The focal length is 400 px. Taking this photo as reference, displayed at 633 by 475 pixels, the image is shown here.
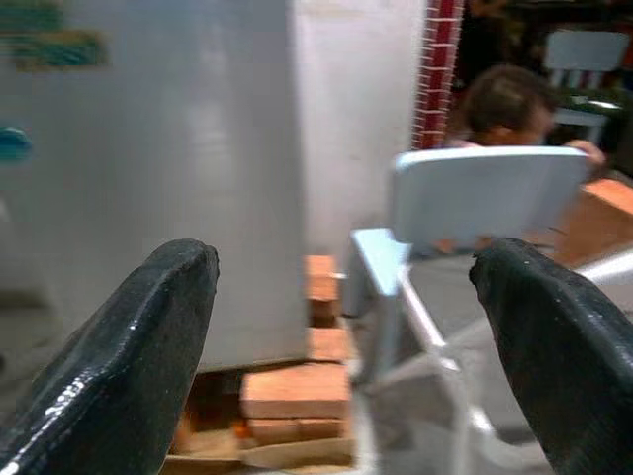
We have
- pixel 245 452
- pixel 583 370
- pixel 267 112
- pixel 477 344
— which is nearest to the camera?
pixel 583 370

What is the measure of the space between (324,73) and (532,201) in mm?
554

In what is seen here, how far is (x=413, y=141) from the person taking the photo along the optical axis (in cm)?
105.0

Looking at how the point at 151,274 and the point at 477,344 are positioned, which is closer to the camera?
the point at 151,274

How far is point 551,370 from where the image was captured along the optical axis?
73 millimetres

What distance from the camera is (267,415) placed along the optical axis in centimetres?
83.3

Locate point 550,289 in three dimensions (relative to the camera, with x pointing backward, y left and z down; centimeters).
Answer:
(-7.2, -4.3, 1.0)

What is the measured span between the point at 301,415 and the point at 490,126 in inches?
30.10

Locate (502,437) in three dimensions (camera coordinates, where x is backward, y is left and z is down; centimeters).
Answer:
(-51.6, -24.3, 26.4)

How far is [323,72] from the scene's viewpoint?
0.97 metres

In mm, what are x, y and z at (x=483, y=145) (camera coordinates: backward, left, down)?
(-932, -392, -208)

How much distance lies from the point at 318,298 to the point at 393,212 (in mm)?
380

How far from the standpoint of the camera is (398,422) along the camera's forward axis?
94.9cm

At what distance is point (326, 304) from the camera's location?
1.04 m

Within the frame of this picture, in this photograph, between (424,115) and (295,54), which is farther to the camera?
(424,115)

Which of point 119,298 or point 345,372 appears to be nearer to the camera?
point 119,298

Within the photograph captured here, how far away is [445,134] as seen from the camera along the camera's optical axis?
3.407ft

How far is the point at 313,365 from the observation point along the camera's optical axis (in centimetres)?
87.1

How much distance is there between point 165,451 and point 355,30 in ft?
3.28

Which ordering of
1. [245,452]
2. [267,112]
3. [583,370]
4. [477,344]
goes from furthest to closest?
[245,452] > [267,112] > [477,344] > [583,370]

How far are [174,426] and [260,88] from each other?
54.4 cm

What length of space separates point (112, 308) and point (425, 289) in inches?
28.15

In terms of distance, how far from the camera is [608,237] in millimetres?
606
